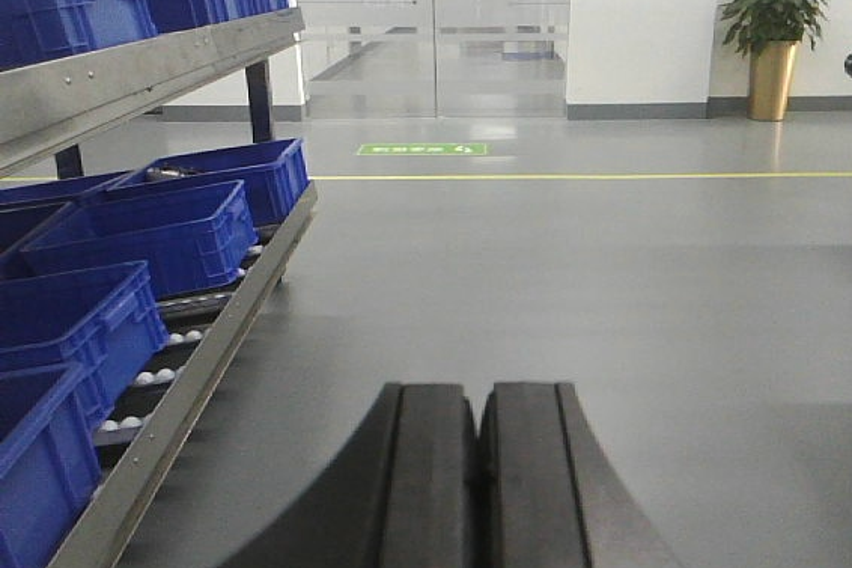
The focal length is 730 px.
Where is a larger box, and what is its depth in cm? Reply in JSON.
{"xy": [196, 235], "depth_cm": 156.2}
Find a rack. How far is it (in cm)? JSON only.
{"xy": [62, 101], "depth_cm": 89.4}
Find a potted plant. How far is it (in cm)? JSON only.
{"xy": [774, 11], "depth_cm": 459.4}
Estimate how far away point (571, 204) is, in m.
3.243
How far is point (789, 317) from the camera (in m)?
2.203
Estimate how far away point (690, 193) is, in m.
3.353
